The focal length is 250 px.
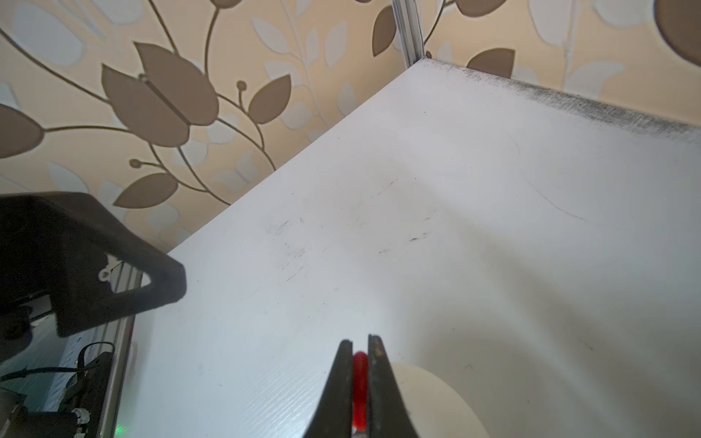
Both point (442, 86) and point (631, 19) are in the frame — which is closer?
point (631, 19)

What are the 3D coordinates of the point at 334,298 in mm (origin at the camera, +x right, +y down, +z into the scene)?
(-25, 92, 287)

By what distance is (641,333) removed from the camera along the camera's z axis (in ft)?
0.58

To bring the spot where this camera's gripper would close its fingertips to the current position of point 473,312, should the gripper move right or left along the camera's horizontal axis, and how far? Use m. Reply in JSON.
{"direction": "right", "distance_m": 0.107}

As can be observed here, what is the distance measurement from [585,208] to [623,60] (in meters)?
0.18

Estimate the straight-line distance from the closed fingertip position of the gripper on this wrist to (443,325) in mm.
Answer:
162

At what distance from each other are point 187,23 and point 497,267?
53.7cm

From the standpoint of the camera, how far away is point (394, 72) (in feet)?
1.93

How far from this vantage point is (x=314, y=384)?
0.24m

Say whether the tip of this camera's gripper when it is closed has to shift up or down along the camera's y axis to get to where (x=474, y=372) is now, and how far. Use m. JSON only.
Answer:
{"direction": "down", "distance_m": 0.070}

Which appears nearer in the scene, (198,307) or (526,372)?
(526,372)

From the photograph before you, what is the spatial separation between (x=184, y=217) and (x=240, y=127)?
0.747 feet

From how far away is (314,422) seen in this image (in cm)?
6.0

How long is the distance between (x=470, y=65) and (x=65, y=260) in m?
0.56

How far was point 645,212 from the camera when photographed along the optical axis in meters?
0.21

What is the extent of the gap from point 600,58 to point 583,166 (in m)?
0.14

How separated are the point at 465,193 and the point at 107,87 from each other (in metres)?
0.55

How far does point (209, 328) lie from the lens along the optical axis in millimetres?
337

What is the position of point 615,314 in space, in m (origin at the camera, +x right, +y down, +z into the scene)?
(0.198, 0.072, 0.187)

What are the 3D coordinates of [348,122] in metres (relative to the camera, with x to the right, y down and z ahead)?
(-0.015, -0.170, 0.489)

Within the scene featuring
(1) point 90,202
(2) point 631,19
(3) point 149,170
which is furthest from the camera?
(3) point 149,170

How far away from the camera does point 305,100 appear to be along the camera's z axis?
52.9 centimetres

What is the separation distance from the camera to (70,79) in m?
0.36

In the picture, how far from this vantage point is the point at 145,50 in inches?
14.87

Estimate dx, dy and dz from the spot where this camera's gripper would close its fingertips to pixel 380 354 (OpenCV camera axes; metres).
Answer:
(0.007, -0.012, -0.023)

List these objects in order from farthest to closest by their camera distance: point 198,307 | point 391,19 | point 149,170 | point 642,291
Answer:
1. point 391,19
2. point 149,170
3. point 198,307
4. point 642,291

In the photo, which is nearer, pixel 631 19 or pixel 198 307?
pixel 631 19
